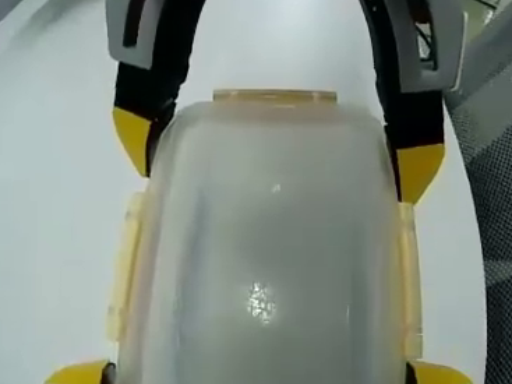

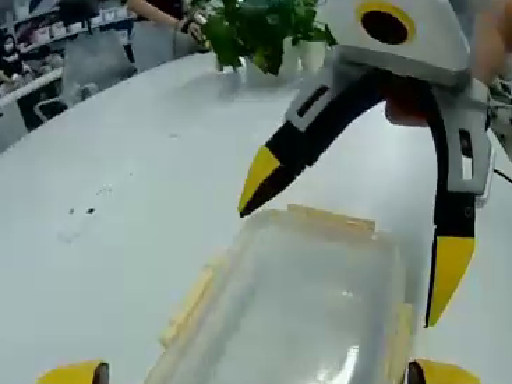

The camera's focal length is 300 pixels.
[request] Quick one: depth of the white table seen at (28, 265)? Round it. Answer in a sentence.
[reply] It's about 27 cm away.
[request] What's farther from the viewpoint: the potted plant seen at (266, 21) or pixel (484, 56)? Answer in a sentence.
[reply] The more distant is the potted plant seen at (266, 21).
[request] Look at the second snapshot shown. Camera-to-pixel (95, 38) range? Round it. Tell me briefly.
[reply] 224 cm from the camera.
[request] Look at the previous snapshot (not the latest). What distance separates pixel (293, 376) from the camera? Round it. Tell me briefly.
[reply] About 11 cm.
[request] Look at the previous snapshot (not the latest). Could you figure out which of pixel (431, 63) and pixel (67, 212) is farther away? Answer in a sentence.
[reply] Pixel (67, 212) lies farther out.
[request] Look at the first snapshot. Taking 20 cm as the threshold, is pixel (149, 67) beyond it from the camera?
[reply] No
